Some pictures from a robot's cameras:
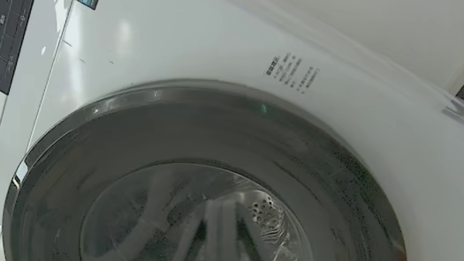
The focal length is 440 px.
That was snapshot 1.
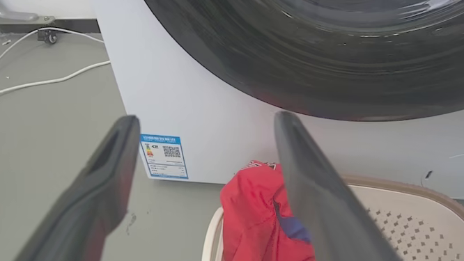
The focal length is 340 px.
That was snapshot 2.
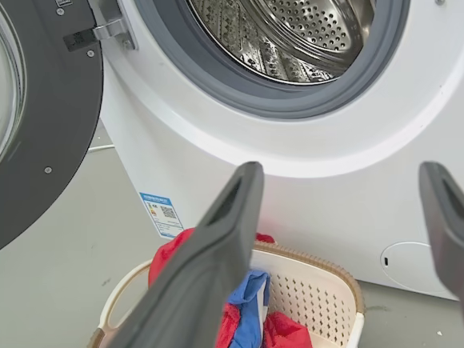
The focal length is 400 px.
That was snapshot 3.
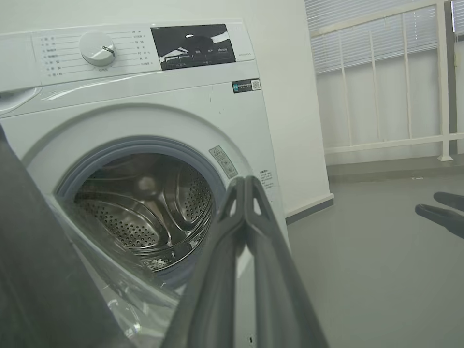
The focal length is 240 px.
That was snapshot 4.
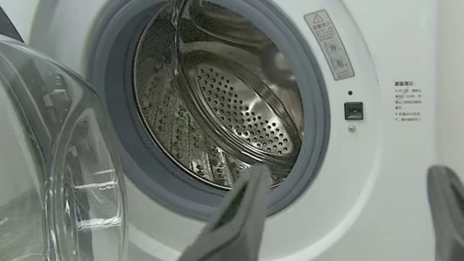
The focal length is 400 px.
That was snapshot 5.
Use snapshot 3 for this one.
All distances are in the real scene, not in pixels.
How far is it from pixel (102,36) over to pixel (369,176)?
38.1 cm.
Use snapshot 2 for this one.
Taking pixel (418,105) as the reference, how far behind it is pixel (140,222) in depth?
22.2 cm.
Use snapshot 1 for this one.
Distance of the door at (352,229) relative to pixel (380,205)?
4.3 cm.
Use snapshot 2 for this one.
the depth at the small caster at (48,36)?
105.3 cm.
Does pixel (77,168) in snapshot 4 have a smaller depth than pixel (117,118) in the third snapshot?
Yes.
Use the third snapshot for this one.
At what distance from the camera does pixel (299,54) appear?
78.4 cm.
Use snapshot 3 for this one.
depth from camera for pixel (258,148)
56.5 cm.
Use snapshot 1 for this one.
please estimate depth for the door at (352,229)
46.5 cm.
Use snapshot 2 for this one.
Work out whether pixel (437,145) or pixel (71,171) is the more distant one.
Pixel (71,171).
